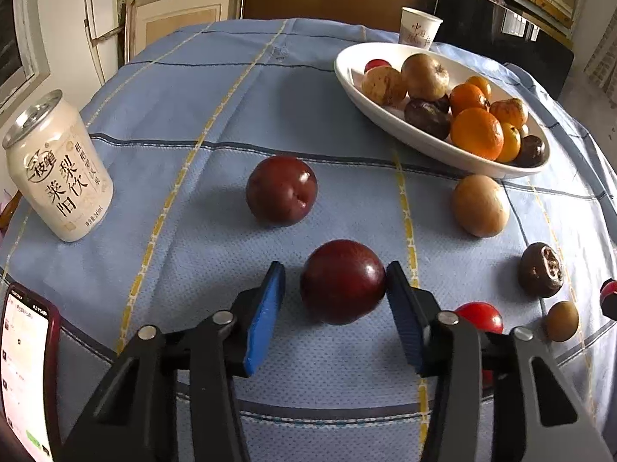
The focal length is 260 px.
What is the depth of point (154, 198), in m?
0.150
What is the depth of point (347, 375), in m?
0.105
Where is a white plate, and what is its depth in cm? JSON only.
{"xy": [349, 64], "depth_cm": 25.2}
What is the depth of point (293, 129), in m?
0.210
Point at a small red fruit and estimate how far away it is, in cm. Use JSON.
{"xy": [344, 275], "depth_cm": 10.3}
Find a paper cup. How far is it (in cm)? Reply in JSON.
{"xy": [417, 26], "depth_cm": 34.1}
